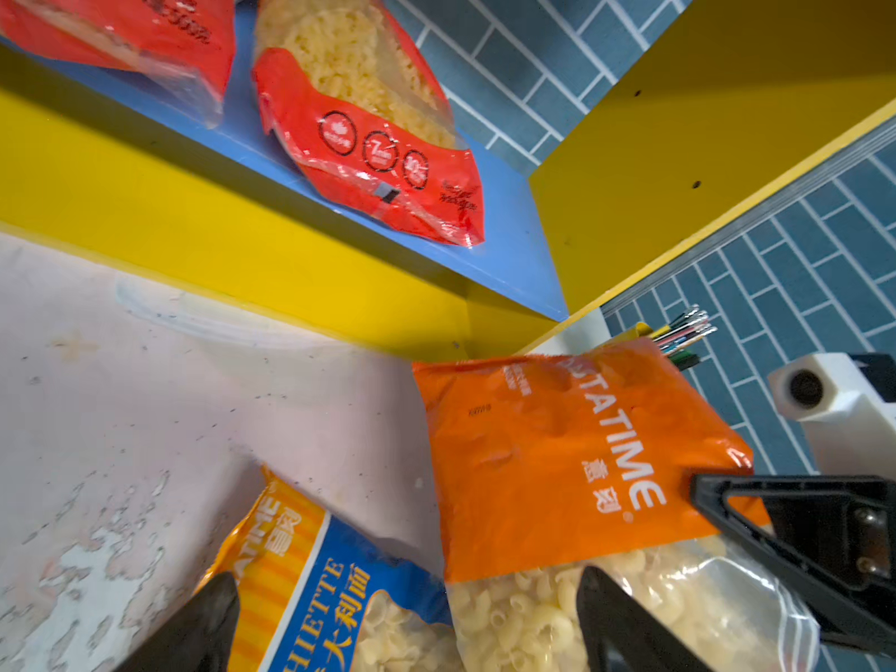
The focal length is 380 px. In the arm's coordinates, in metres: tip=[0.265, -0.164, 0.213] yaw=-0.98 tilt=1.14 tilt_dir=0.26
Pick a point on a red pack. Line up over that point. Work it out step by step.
Red pack: at (171, 40)
Where the gripper would land: (211, 612)
Error right in the picture ≈ -0.102 m
Error up in the picture ≈ 0.183 m
Picture right, in the arm's axes = (cos(yaw), sin(yaw)) = (cos(-0.98), sin(-0.98)) = (0.557, -0.830)
Picture up, in the arm's axes = (-sin(yaw), cos(yaw)) = (0.830, 0.557)
Move = error right × picture right + error up × picture up = -0.102 × (0.557, -0.830) + 0.183 × (0.830, 0.557) = (0.095, 0.187) m
Target = tip + move = (0.265, -0.164) + (0.095, 0.187) = (0.360, 0.023) m
Distance to move = √(0.095² + 0.187²) = 0.210 m
Lined up before the move (within 0.02 m)? 0.210 ≥ 0.02, so no
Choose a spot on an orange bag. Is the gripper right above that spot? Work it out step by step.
Orange bag: at (570, 444)
Where the gripper would land: (211, 612)
Error right in the picture ≈ 0.127 m
Error up in the picture ≈ 0.070 m
Picture right, in the arm's axes = (cos(yaw), sin(yaw)) = (cos(-0.98), sin(-0.98)) = (0.557, -0.830)
Picture up, in the arm's axes = (-sin(yaw), cos(yaw)) = (0.830, 0.557)
Move = error right × picture right + error up × picture up = 0.127 × (0.557, -0.830) + 0.070 × (0.830, 0.557) = (0.129, -0.066) m
Target = tip + move = (0.265, -0.164) + (0.129, -0.066) = (0.394, -0.230) m
Distance to move = √(0.129² + (-0.066)²) = 0.145 m
Lined up (within 0.02 m)? 0.145 ≥ 0.02, so no
